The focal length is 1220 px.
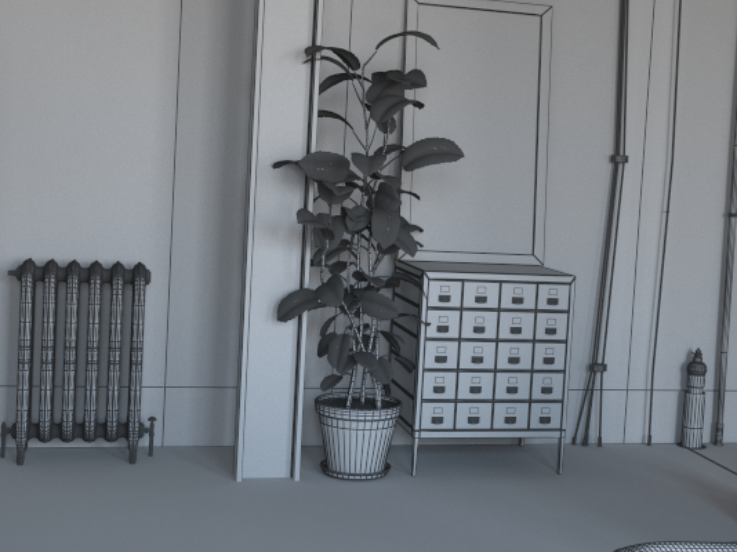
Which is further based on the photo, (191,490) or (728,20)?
(728,20)

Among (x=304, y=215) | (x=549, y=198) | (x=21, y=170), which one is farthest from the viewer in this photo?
(x=549, y=198)

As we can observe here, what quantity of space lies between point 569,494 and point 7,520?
2.53 meters

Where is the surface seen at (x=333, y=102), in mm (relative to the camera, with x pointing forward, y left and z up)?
(6460, 183, 913)

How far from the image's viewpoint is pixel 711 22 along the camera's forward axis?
6845 mm

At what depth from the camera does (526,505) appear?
5.63 meters

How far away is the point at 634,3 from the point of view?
22.1ft

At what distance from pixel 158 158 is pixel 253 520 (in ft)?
6.69

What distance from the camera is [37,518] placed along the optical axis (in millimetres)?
5169

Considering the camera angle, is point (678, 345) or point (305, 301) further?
point (678, 345)

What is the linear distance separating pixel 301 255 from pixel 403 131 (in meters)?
1.02

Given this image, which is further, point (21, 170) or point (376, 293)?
point (21, 170)

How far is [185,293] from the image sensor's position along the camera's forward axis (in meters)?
6.41

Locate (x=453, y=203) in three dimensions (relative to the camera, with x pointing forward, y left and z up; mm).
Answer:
(6524, -455, 388)

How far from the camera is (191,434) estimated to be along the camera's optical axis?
256 inches

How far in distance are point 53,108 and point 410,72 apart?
1.78 meters

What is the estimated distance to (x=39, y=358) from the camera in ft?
20.7

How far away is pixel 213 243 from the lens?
6.41 m

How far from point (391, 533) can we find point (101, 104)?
8.67 ft

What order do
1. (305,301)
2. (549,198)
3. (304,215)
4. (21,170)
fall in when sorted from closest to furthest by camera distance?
1. (304,215)
2. (305,301)
3. (21,170)
4. (549,198)

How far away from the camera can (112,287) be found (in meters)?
6.02

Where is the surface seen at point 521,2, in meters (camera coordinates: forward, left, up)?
(6.61, -0.83, 1.50)

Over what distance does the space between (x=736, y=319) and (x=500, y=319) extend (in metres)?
1.81
